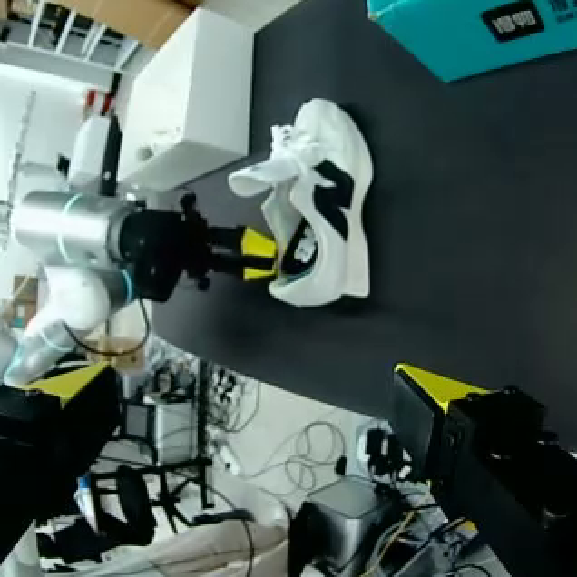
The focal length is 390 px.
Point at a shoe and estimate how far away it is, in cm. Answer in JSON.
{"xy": [320, 216], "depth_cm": 44.7}
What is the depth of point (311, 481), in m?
1.41
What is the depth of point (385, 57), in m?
0.48
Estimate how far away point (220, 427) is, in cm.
196.5
